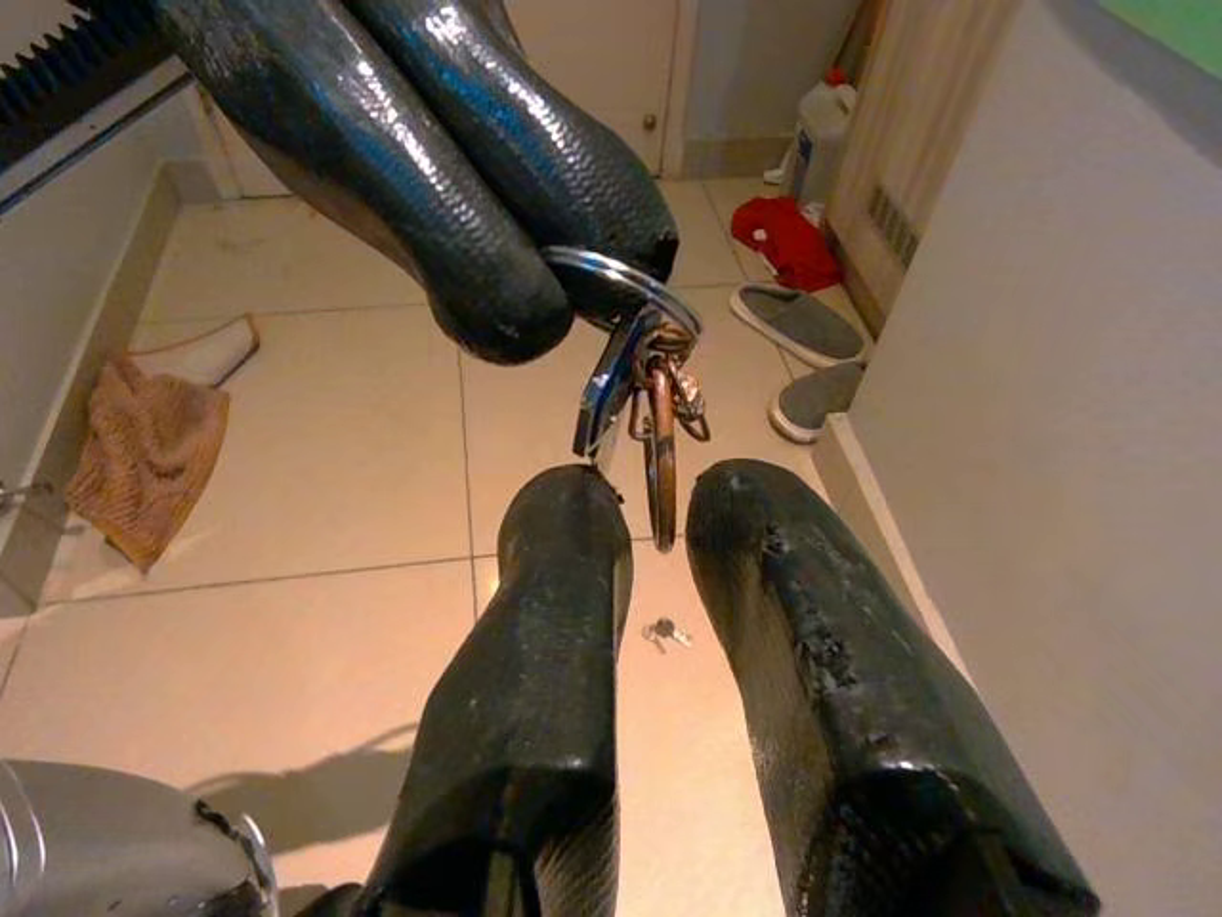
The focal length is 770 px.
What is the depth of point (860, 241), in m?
1.149
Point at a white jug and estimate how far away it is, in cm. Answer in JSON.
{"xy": [827, 130], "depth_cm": 122.5}
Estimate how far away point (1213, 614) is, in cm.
51.5
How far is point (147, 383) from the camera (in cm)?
111.1
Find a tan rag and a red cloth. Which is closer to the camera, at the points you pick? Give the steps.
Tan rag: at (140, 449), depth ~ 104.5 cm
Red cloth: at (787, 239), depth ~ 125.7 cm
Depths: 104.5 < 125.7
Closer to the camera: tan rag
